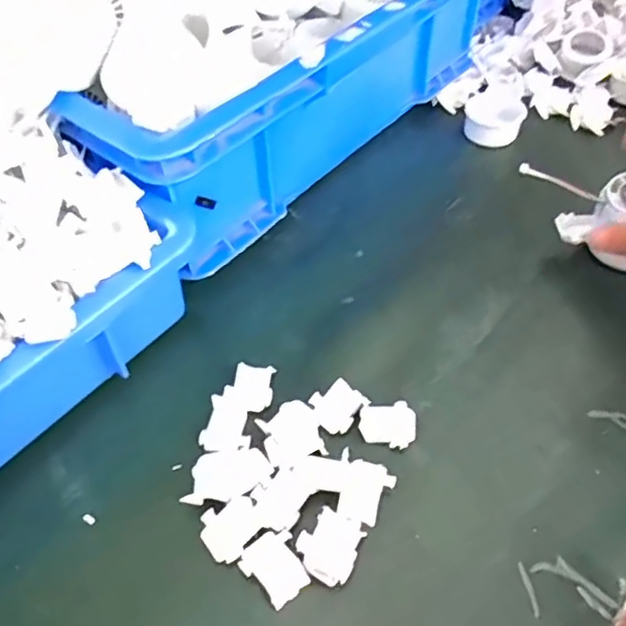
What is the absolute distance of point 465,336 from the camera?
41.7 cm

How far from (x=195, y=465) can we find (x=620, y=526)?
23.7cm

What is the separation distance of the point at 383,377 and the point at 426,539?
10.4 centimetres

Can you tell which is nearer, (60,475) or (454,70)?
(60,475)

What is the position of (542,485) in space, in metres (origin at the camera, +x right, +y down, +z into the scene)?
(0.130, 0.098, 0.344)

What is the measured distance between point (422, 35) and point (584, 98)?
0.172 meters

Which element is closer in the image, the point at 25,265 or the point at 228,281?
the point at 25,265

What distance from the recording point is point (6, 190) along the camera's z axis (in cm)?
35.1

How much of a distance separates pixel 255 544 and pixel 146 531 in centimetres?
6.2

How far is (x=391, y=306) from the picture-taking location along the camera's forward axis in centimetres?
43.4

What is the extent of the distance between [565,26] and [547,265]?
1.067ft

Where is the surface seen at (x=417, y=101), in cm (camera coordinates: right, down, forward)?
(10.1, -20.4, 58.7)

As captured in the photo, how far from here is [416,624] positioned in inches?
11.89

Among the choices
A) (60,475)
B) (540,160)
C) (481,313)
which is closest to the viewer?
(60,475)

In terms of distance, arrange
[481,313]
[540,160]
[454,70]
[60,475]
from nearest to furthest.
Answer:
[60,475] < [481,313] < [540,160] < [454,70]

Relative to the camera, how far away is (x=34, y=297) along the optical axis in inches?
12.74

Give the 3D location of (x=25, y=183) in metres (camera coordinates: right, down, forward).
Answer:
(-0.171, -0.077, 0.361)

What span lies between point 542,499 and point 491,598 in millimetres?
63

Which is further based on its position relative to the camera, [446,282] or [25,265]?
[446,282]

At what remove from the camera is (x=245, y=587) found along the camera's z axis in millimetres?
313

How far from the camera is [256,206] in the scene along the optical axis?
475 millimetres

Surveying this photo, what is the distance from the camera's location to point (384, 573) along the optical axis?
1.037 ft

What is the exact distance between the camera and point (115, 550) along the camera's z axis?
33.0 centimetres
